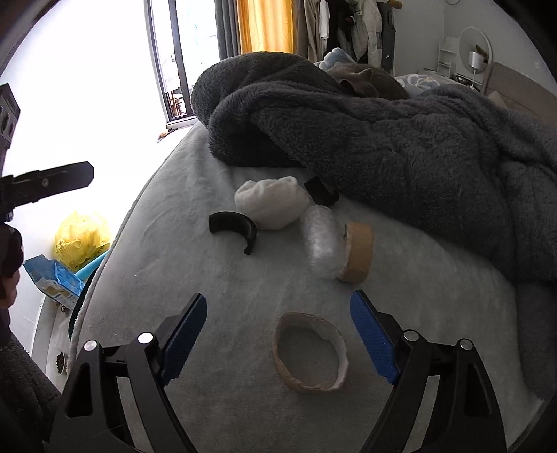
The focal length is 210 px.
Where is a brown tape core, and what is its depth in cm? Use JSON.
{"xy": [358, 252], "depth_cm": 13.9}
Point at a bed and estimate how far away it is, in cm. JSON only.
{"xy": [216, 348], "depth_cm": 12.5}
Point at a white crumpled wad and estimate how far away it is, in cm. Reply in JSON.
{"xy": [271, 204], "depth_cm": 17.1}
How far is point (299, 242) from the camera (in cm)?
19.5
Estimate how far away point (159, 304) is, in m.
0.146
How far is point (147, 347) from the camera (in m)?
0.061
